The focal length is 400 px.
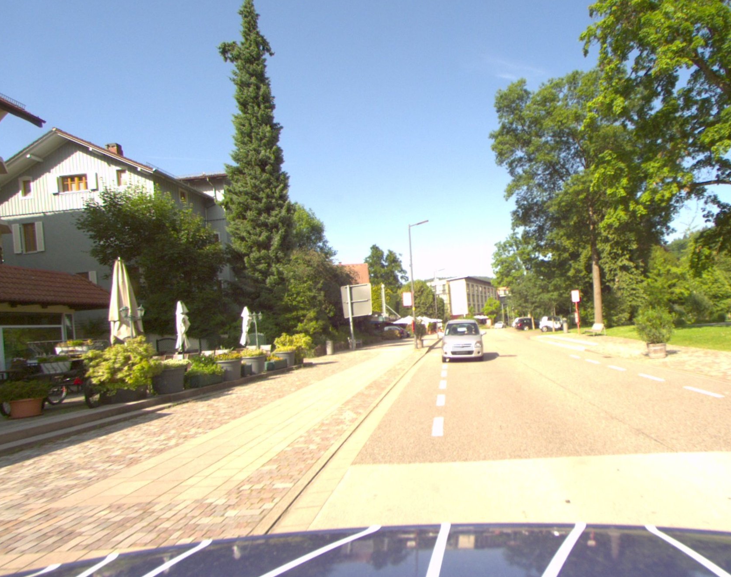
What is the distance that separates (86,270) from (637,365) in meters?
29.7

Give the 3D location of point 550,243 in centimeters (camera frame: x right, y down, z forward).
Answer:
(1659, -410, 3338)

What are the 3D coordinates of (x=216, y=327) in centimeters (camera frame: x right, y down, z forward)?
(-756, 224, 2344)

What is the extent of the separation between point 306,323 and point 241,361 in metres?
8.53

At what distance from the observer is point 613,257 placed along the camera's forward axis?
4700 centimetres

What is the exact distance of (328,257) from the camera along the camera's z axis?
129ft

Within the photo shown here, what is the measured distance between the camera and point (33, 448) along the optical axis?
7112mm

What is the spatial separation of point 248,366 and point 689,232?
49703mm

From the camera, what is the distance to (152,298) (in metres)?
23.7

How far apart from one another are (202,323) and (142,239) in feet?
16.8

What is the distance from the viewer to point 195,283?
23.5 metres

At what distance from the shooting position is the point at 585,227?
27.3m

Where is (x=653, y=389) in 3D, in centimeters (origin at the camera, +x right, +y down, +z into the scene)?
(639, 220, 757)

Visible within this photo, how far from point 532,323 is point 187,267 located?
37007mm

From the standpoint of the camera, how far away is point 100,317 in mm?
27034

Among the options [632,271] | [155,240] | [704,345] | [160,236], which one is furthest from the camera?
[632,271]

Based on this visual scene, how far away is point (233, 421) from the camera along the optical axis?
26.5 ft

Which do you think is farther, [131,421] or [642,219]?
[642,219]

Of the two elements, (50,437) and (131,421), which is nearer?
(50,437)

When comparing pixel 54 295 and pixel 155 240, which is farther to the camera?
pixel 155 240

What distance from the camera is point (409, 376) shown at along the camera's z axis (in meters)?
12.4

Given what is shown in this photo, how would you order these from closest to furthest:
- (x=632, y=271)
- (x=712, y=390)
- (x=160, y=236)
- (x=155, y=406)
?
(x=712, y=390) → (x=155, y=406) → (x=160, y=236) → (x=632, y=271)

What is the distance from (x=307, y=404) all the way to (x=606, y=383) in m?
7.12
